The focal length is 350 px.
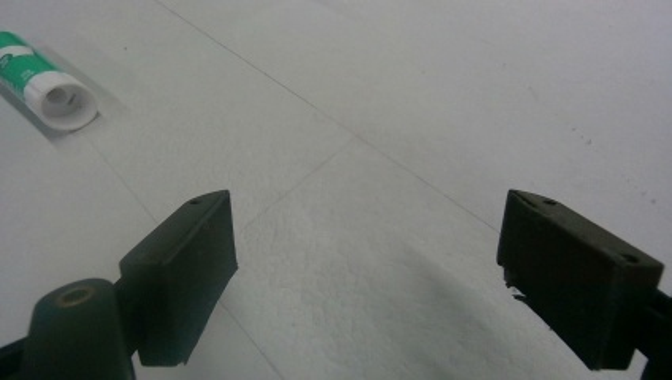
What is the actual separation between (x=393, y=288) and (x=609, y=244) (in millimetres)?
73

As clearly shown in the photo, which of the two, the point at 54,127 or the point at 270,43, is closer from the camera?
the point at 54,127

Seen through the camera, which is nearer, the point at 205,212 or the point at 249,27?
the point at 205,212

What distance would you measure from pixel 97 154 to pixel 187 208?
4.57 inches

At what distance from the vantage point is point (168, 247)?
0.066 meters

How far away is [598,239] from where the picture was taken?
68 mm

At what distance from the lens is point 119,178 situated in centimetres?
15.8

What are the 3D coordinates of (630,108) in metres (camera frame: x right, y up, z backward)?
(0.153, 0.042, -0.177)

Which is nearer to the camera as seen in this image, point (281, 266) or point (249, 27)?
point (281, 266)

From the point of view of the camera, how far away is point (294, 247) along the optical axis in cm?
13.7

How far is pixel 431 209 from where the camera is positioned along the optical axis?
14.6 centimetres

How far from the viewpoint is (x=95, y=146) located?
0.169 m

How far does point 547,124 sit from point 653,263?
130 mm

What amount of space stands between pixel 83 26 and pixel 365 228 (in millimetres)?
240

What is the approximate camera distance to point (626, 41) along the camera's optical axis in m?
0.209

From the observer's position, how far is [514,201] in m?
0.089

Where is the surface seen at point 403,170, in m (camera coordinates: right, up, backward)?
(0.031, 0.009, -0.158)

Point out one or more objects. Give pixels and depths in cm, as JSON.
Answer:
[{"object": "glue stick", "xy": [43, 75], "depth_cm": 16.1}]
